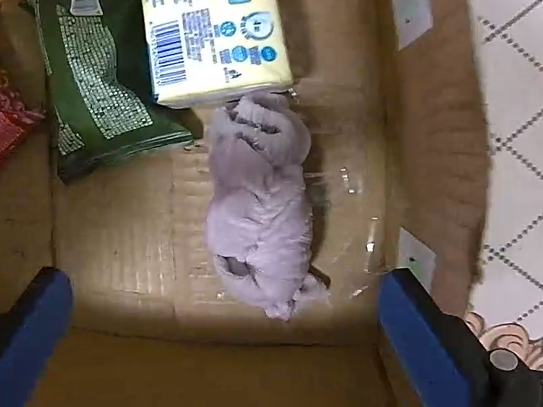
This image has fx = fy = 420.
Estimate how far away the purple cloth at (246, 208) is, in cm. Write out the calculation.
Actual size: about 4.4 cm
Endpoints: (208, 213), (308, 202)
Apparent size = sqrt((308 - 208)^2 + (213 - 202)^2) = 101 px
Depth = focal length * actual size / apparent size = 420 * 4.4 / 101 = 18.3 cm
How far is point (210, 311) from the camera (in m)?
0.225
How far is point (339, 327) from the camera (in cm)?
21.2
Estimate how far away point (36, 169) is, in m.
0.240
